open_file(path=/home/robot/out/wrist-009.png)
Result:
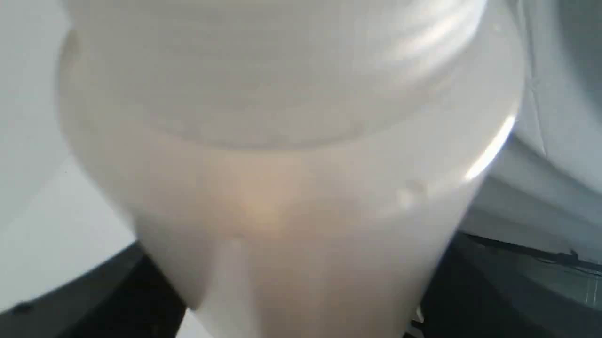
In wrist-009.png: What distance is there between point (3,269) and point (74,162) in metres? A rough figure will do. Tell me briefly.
Roughly 0.06 m.
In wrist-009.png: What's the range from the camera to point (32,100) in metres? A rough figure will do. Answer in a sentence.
The camera is 0.21 m from point (32,100).
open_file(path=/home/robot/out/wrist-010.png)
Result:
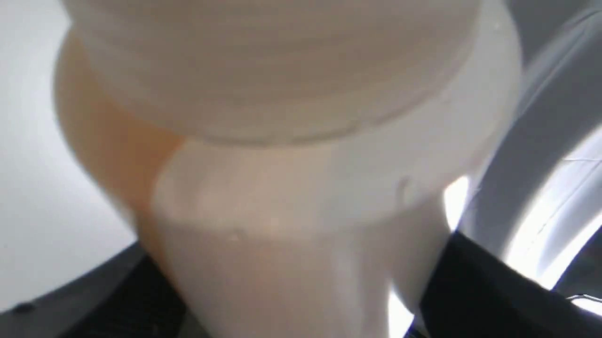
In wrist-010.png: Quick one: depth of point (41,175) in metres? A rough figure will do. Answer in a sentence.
It's about 0.30 m away.
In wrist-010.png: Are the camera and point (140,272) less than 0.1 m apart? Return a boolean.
True
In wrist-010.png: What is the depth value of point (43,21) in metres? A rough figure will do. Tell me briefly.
About 0.24 m.
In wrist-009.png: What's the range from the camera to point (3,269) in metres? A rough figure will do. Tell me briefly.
Estimated at 0.22 m.
